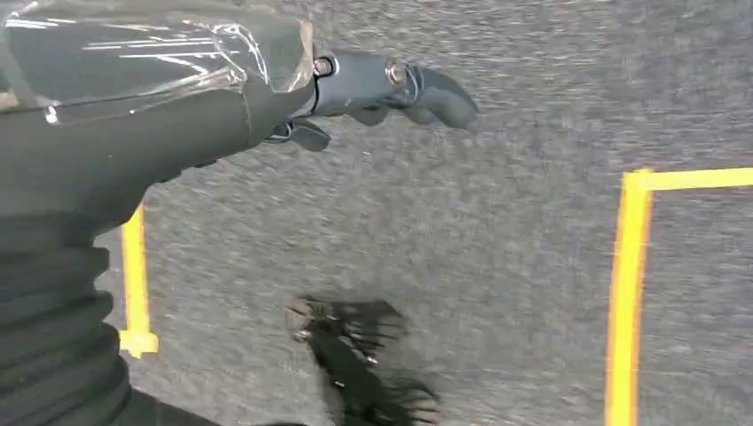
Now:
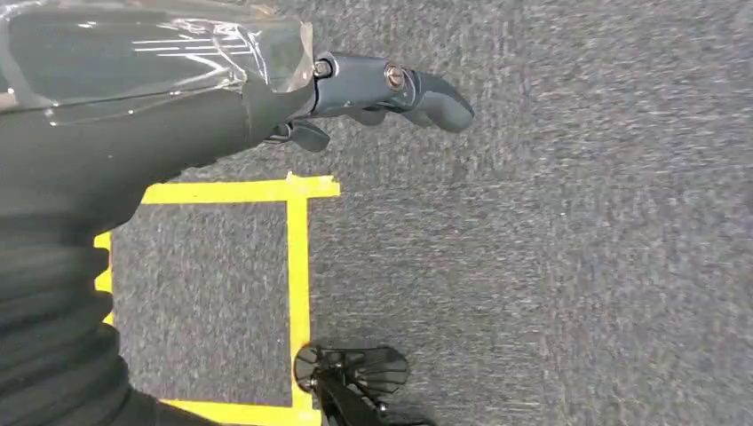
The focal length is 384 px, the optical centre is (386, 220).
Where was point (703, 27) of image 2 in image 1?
out of view
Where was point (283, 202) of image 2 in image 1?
hidden
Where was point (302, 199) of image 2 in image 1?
hidden
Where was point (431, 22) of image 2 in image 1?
out of view
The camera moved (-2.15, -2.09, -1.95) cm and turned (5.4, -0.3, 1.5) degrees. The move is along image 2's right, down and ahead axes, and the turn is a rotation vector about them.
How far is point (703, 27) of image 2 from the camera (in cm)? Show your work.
Same point in image 1: out of view, so can't triangulate
Depth ≈ 39.7 cm
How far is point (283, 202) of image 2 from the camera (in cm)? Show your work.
Same point in image 1: hidden, so can't triangulate
Depth ≈ 45.3 cm
